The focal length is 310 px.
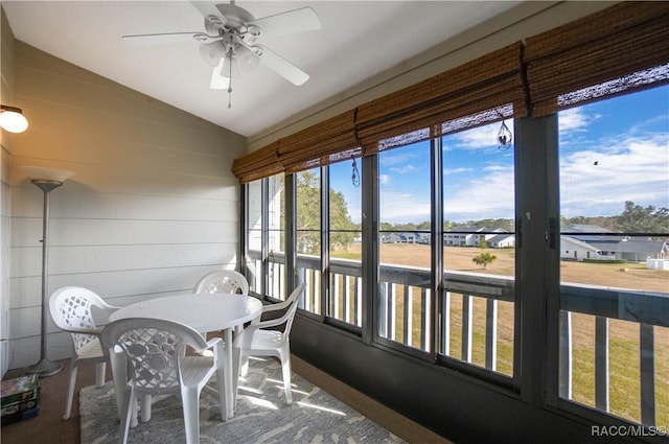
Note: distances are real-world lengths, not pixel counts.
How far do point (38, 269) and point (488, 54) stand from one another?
4066 millimetres

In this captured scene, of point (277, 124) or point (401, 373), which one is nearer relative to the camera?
point (401, 373)

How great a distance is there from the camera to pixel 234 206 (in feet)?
13.8

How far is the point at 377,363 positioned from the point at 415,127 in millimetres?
1704

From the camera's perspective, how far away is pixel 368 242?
2.48 meters

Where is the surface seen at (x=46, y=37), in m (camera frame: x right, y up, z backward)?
(-2.52, 1.62, -2.73)

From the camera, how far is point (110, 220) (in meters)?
3.33

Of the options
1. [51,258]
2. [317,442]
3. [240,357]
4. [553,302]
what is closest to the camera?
[553,302]

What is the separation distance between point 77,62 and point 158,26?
1.49 metres

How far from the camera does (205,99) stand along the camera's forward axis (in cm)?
337

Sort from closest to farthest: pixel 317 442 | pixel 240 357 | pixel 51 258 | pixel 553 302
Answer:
pixel 553 302
pixel 317 442
pixel 240 357
pixel 51 258

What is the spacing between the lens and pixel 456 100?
174 centimetres

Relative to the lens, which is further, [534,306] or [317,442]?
[317,442]

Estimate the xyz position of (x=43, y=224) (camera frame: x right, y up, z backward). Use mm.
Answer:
(-2684, -19, -2869)

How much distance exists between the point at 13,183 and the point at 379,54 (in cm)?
341

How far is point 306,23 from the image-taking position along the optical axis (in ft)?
4.86

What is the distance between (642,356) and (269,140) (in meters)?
3.57

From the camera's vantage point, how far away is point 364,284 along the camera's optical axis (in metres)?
2.48

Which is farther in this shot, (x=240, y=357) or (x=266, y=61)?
(x=240, y=357)

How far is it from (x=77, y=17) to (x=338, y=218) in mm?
2556

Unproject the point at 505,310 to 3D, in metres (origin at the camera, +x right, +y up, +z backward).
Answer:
(1.00, -0.52, -1.82)

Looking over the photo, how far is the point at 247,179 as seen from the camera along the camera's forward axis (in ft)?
13.0

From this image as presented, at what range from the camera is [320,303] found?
304 centimetres
